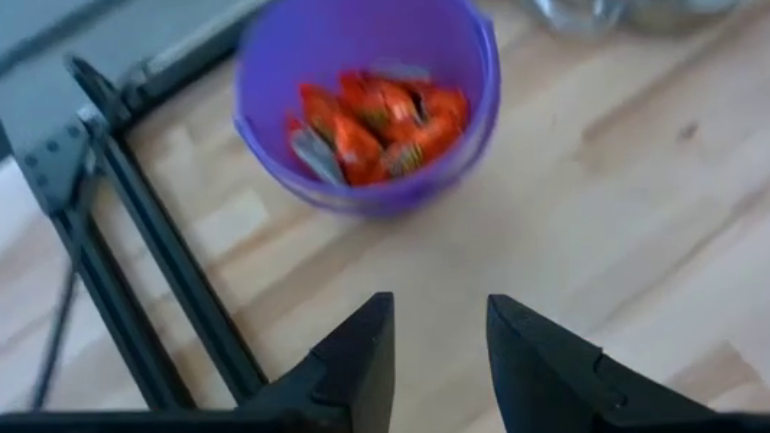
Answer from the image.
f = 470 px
With a tolerance of 0.5 inches, is the gripper pointed at the purple cup seen at (367, 199)?
(A) Yes
(B) No
=> (B) No
10 inches forward along the gripper axis — would that still leave it short of the purple cup seen at (367, 199)?
(A) No
(B) Yes
=> (A) No
